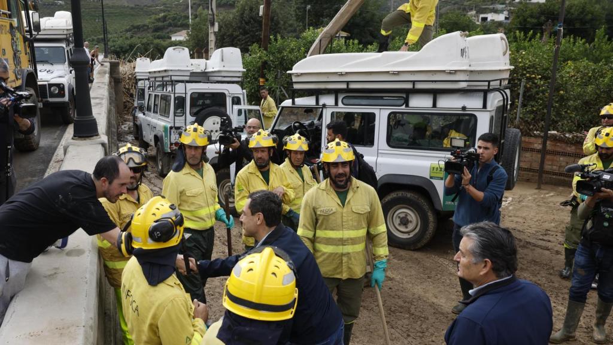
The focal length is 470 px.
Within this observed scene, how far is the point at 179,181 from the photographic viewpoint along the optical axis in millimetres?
4574

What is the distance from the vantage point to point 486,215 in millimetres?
5031

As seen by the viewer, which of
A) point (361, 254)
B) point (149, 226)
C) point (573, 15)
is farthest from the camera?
point (573, 15)

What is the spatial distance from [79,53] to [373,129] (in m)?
4.34

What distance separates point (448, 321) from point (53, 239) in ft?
13.6

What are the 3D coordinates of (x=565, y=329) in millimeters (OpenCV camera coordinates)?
(2699, 1638, 4926)

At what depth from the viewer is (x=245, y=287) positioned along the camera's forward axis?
2.03 m

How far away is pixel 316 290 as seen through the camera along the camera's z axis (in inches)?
105

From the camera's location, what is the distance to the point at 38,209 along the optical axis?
9.77 feet

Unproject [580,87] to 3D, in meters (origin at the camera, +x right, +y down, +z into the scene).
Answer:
(7.19, -2.22, 12.40)

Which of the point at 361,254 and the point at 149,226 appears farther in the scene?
the point at 361,254

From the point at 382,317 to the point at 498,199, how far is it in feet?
5.99

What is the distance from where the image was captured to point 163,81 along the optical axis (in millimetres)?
12094

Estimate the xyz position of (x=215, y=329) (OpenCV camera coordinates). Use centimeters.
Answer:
(-43, 74, 224)

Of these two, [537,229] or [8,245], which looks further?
[537,229]

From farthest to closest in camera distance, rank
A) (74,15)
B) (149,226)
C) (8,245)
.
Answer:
(74,15) → (8,245) → (149,226)

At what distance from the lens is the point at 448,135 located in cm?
686

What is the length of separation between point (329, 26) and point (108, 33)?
71302 millimetres

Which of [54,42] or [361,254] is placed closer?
[361,254]

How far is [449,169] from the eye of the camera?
4.81 metres

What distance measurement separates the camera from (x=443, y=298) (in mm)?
5887

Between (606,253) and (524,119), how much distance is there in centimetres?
864

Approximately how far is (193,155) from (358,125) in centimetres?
341
